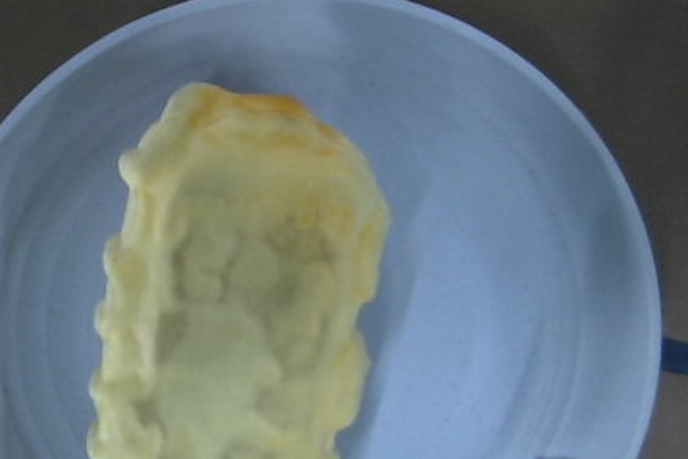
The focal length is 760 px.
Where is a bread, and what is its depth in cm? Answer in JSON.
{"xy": [244, 255], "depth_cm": 16.8}
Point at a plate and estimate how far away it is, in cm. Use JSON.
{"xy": [509, 324], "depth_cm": 22.7}
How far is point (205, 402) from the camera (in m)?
0.173
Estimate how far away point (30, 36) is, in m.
0.214
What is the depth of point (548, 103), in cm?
20.0
